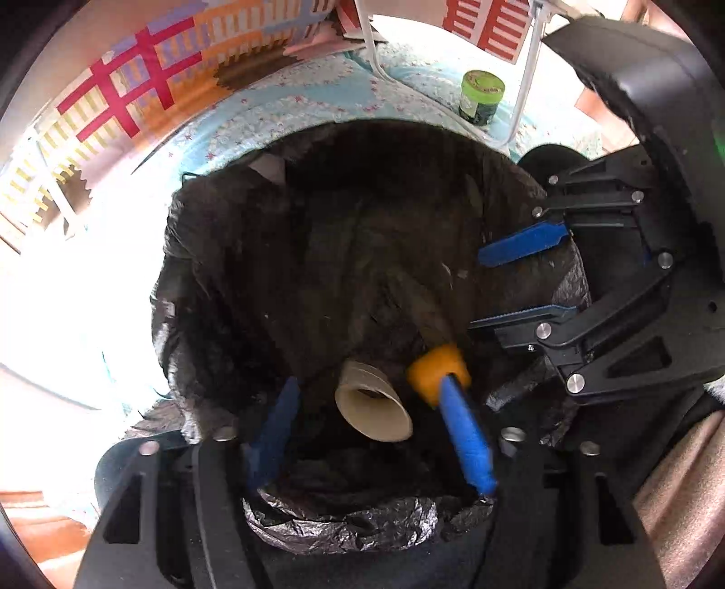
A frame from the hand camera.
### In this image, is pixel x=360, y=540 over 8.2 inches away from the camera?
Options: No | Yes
No

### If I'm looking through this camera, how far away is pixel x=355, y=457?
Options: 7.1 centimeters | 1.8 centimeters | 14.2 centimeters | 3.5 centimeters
14.2 centimeters

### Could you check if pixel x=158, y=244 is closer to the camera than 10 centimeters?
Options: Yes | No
No

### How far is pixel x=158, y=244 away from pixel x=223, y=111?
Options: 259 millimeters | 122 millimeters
259 millimeters

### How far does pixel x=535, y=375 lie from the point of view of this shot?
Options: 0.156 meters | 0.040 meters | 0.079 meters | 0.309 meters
0.156 meters

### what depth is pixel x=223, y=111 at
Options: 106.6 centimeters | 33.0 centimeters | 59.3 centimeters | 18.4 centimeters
33.0 centimeters

